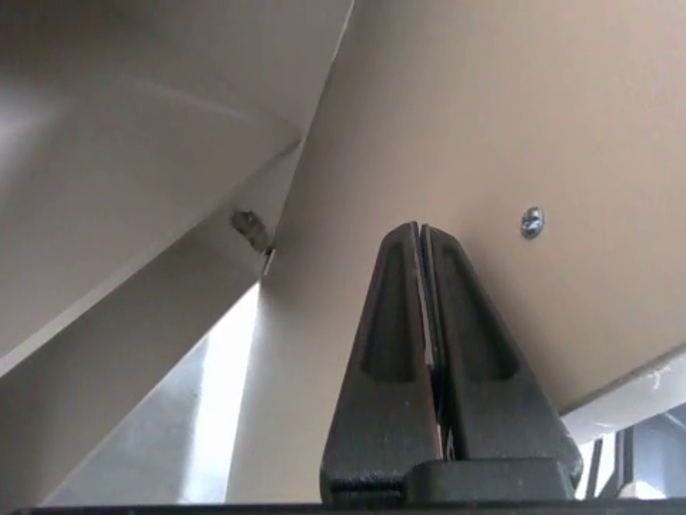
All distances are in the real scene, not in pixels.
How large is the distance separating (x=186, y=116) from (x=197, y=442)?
457 mm

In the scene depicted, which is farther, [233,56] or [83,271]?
[233,56]

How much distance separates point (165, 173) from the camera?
0.405 m

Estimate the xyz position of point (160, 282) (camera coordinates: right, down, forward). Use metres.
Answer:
(-0.248, 0.034, 0.668)

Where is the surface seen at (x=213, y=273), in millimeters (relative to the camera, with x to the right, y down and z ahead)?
(-189, 24, 713)

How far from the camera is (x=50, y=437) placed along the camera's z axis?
0.518 m

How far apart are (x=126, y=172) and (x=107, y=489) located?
0.432 metres

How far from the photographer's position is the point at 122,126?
1.366 feet

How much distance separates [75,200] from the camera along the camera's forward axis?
35.4 centimetres

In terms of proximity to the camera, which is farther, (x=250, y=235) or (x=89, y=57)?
(x=250, y=235)

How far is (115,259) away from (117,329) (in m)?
0.309

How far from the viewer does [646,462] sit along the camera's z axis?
0.356m

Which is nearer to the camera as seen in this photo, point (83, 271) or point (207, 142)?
point (83, 271)

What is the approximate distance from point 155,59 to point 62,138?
6.18 inches

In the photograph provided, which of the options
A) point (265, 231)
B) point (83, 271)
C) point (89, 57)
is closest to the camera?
point (83, 271)

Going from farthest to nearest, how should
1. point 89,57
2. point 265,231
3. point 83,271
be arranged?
point 265,231 → point 89,57 → point 83,271

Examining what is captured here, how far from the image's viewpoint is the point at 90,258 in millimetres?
332

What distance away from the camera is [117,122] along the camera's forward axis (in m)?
0.417

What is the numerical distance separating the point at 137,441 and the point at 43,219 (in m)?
0.414

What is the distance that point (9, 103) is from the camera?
38.1 centimetres

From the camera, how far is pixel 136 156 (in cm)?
40.4

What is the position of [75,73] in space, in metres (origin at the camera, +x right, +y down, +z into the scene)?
(-0.233, -0.161, 0.431)

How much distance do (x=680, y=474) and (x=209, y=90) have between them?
0.566 meters
